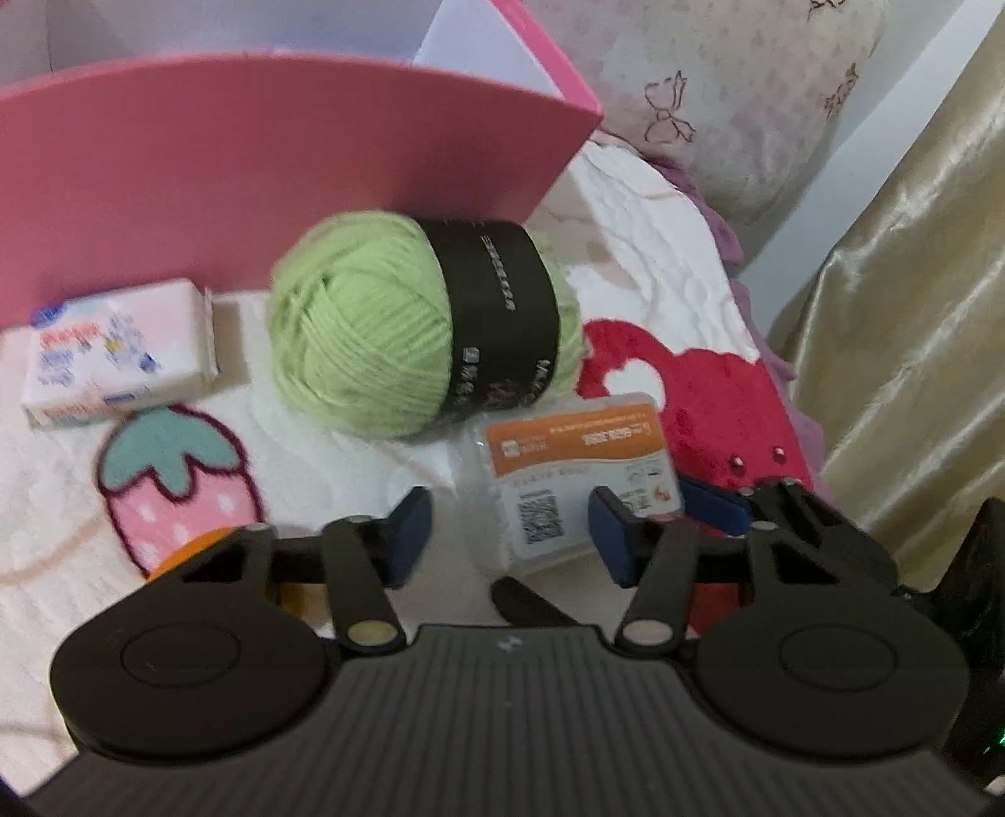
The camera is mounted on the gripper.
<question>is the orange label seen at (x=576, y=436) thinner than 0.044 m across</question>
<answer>Yes.</answer>
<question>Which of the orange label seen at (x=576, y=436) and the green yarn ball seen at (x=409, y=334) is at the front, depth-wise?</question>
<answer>green yarn ball</answer>
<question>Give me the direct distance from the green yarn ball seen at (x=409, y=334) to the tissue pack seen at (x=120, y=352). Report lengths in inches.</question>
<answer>4.3</answer>
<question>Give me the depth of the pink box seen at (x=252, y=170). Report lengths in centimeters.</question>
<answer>12.0</answer>
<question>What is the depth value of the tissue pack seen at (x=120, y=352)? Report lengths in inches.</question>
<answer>4.9</answer>
